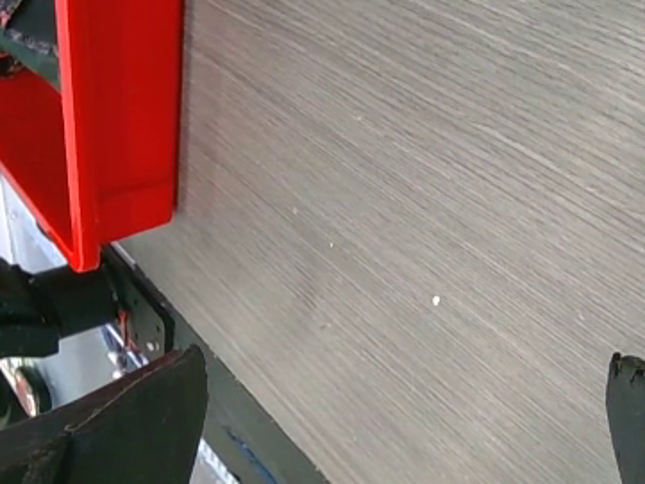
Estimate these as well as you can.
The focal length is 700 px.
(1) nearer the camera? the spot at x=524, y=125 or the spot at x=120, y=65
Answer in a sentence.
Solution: The spot at x=524, y=125 is closer.
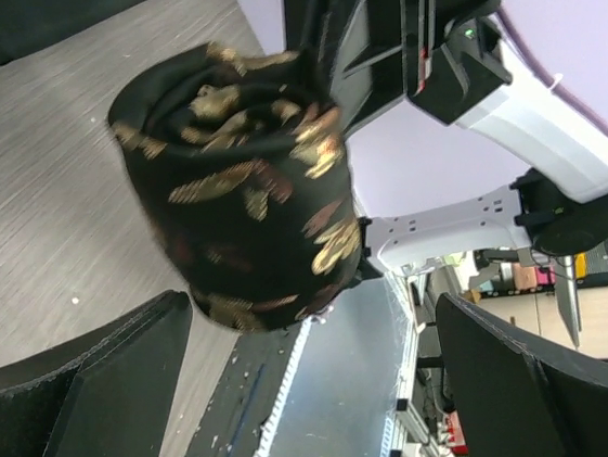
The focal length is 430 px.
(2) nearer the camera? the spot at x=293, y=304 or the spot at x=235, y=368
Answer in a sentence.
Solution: The spot at x=293, y=304 is closer.
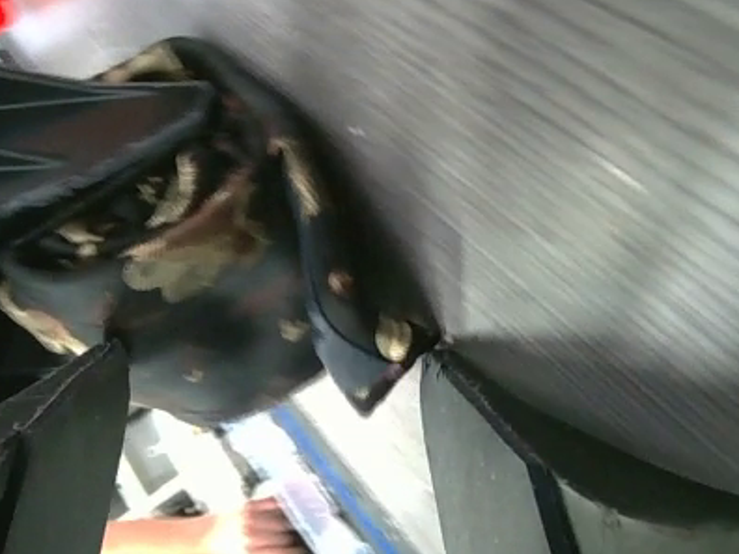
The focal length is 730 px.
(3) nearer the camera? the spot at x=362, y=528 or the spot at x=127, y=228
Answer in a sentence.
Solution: The spot at x=127, y=228 is closer.
